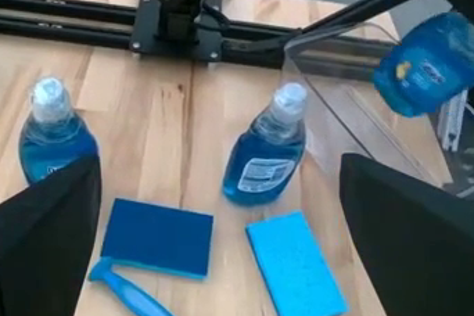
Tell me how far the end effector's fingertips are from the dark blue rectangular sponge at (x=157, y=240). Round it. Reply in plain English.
About 35 cm.

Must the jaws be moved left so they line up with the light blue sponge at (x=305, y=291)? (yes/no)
no

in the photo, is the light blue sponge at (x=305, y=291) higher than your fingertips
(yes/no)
No.

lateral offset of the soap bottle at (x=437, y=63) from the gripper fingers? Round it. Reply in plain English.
For the soap bottle at (x=437, y=63): 22 cm right.

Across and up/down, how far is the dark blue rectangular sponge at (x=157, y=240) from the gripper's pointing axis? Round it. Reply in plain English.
To center the dark blue rectangular sponge at (x=157, y=240) on the tool axis, the gripper moves 4 cm left and 23 cm down.

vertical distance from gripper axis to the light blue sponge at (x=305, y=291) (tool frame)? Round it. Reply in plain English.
It's 26 cm down.

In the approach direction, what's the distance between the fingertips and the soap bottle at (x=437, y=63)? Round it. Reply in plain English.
30 cm forward.

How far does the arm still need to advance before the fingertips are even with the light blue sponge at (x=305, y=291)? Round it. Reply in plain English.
The light blue sponge at (x=305, y=291) is 24 cm ahead.

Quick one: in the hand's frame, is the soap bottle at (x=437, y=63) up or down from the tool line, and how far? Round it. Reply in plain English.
In the end effector's frame, the vertical correction needed to align with the soap bottle at (x=437, y=63) is 5 cm down.

